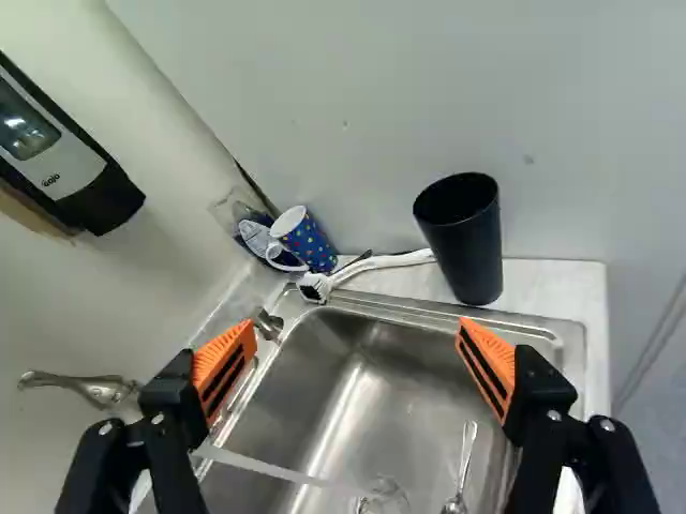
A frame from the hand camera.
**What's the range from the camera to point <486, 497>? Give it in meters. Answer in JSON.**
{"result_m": 0.374}

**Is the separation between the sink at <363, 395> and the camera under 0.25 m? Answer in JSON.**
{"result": false}

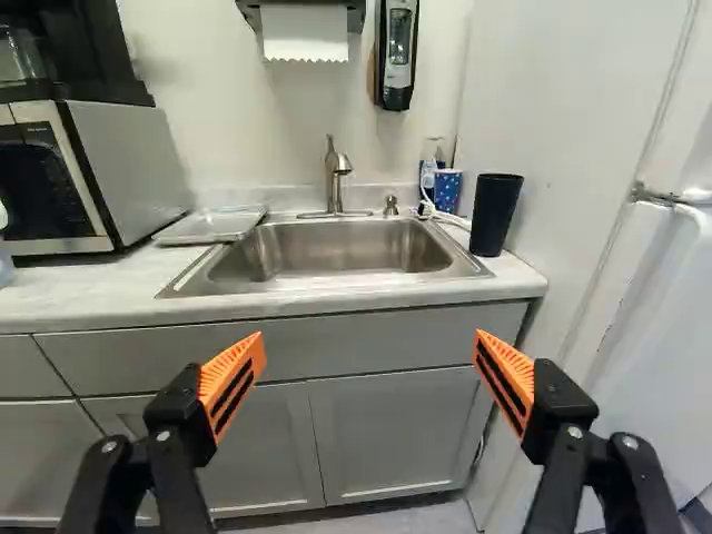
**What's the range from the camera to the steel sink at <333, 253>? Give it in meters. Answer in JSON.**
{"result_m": 0.916}

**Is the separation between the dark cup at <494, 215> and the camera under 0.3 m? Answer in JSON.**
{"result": false}

